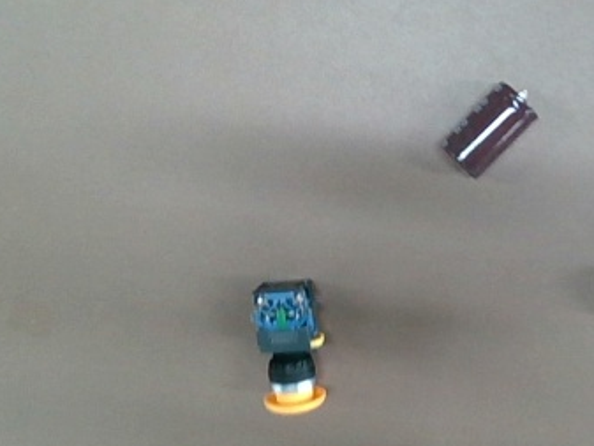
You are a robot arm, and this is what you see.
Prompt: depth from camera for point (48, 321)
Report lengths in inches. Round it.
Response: 19 in

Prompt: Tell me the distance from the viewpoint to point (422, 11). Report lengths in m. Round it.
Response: 0.39 m

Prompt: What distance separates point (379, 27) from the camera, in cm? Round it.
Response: 40 cm

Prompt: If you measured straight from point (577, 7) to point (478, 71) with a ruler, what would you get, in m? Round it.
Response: 0.07 m

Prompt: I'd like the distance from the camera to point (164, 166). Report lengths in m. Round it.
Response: 0.44 m

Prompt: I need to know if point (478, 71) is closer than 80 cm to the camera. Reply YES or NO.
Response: YES

